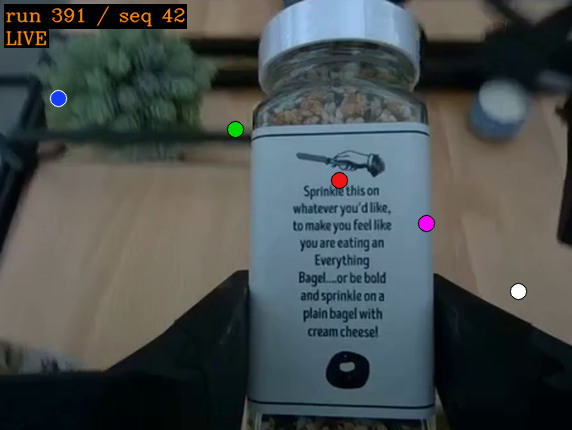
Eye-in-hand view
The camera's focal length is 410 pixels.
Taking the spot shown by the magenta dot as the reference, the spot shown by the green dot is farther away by 39.1 cm.
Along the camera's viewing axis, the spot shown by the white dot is 38.2 cm out.
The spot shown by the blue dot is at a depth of 36.7 cm.
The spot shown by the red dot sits 9.2 cm from the camera.
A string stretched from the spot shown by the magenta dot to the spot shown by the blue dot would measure 37.5 cm.
